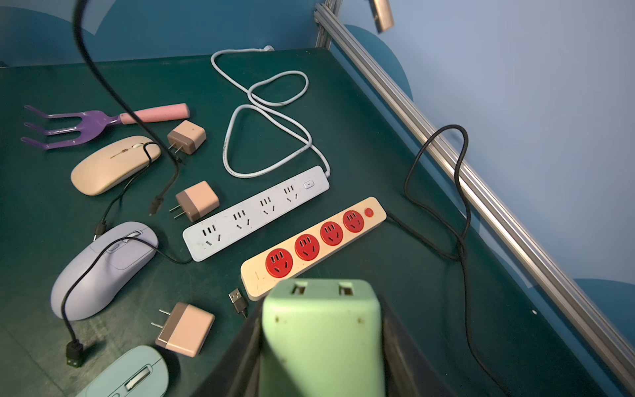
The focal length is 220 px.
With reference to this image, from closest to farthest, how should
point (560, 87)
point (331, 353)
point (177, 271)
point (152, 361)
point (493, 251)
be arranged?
point (331, 353) → point (152, 361) → point (177, 271) → point (560, 87) → point (493, 251)

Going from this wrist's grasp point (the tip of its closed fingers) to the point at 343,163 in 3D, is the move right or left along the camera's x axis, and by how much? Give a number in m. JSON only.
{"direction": "right", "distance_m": 0.051}

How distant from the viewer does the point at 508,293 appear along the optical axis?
41.5 centimetres

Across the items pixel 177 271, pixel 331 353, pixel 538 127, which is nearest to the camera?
pixel 331 353

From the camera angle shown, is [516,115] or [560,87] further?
[516,115]

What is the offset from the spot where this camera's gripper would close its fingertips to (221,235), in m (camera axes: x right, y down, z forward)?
(-0.140, 0.012, 0.217)

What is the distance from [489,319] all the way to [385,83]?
1.624ft

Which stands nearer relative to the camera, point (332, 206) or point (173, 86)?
point (332, 206)

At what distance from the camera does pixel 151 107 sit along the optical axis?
0.441 meters

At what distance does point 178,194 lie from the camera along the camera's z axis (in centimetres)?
33.4

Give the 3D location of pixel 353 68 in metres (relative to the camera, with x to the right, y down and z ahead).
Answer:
(0.105, -0.328, 0.660)

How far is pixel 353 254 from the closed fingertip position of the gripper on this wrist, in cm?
29.4

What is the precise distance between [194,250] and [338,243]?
0.203m

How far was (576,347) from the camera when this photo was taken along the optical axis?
37.6cm

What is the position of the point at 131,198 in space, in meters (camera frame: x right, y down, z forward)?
(-0.283, 0.016, 0.337)

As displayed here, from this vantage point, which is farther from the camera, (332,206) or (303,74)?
(303,74)

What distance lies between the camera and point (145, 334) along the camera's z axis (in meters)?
0.261

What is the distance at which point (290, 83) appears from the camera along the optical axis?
1.943ft

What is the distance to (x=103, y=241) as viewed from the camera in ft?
0.904

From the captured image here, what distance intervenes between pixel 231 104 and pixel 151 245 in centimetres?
31.9

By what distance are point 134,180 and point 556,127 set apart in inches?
25.97

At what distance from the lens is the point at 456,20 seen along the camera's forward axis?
413 mm

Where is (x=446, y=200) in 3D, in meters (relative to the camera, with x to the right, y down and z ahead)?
(0.291, 0.029, 0.502)

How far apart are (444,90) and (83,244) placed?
25.67 inches

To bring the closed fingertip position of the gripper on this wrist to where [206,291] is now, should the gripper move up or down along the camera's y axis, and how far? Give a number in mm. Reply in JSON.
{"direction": "down", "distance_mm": 80}

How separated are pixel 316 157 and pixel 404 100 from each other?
0.825ft

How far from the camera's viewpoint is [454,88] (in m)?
0.447
